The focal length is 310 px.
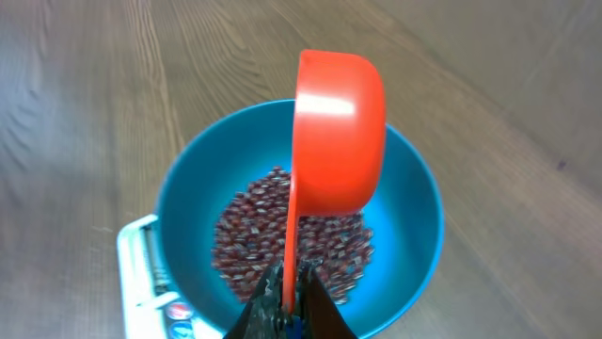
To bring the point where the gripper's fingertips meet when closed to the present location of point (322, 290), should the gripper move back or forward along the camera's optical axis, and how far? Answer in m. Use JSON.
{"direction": "back", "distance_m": 0.021}

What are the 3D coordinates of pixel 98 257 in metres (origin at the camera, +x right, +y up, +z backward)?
(-0.176, -0.079, -0.267)

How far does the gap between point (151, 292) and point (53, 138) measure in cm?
24.7

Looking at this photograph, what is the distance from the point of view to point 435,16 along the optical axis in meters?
0.432

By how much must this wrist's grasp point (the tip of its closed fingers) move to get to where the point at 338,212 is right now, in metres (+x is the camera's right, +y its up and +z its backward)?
(0.013, 0.020, -0.008)

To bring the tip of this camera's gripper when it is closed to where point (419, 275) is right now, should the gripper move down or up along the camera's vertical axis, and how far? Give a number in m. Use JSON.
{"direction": "down", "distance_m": 0.022}

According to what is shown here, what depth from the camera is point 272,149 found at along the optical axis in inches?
10.08

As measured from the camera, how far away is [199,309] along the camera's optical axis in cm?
15.0

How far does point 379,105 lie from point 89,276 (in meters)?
0.282

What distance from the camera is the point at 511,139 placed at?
346 millimetres

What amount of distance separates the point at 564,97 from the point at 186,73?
445 mm

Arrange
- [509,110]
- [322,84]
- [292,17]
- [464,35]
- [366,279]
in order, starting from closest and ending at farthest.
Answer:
[322,84], [366,279], [509,110], [464,35], [292,17]

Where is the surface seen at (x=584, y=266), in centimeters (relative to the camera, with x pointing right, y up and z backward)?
(24.5, -8.4, -25.9)

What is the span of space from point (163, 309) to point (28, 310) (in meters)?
0.116

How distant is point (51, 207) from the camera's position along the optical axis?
29.7 cm

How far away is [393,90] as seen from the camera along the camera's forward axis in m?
0.399

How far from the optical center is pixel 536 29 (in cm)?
31.3

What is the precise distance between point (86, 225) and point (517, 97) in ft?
1.576

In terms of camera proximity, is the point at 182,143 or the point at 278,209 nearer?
the point at 278,209

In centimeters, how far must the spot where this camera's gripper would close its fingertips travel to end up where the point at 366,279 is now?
13.2

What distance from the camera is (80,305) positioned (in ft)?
0.796

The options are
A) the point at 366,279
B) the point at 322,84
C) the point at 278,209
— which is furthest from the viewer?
the point at 278,209

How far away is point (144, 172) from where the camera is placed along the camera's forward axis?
1.054 ft

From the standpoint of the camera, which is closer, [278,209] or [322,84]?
[322,84]

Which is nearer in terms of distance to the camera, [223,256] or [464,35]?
[223,256]

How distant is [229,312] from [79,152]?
0.280m

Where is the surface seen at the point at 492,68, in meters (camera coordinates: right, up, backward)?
(0.238, 0.123, -0.373)
